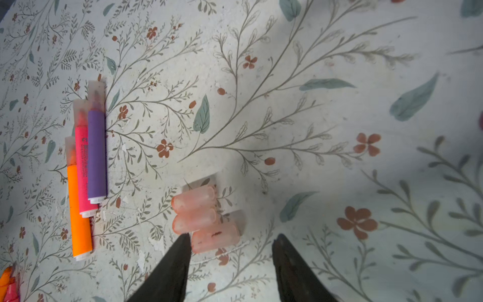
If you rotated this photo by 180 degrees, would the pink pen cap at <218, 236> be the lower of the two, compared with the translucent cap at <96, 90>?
no
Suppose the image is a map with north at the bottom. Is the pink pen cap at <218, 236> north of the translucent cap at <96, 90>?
yes
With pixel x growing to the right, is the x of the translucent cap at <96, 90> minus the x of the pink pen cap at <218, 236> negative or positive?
negative
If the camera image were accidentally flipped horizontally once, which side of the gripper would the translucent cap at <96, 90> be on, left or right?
right
